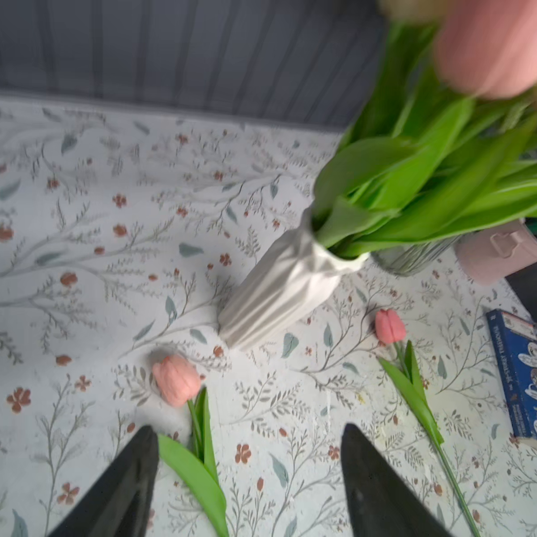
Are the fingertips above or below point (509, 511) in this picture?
above
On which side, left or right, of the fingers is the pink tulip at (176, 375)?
left
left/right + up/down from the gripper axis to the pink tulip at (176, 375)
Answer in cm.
left 6.1 cm; down 10.9 cm
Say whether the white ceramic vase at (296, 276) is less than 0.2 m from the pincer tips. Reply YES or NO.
YES
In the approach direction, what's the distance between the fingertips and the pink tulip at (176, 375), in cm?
13.3 cm
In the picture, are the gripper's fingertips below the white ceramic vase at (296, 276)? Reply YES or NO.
YES
